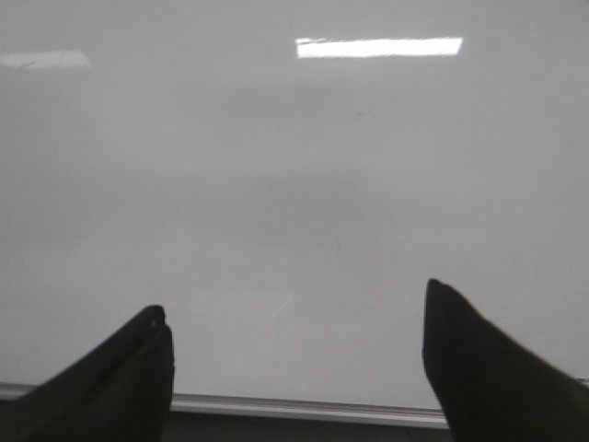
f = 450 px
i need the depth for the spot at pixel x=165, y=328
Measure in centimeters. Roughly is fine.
11 cm

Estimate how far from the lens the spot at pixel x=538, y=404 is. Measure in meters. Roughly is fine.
0.07 m

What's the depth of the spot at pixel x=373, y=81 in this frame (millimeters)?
311 mm

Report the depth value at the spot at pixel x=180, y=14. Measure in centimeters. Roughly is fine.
31 cm

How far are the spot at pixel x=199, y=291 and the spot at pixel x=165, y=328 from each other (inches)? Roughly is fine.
11 in

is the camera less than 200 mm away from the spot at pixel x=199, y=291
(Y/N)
N

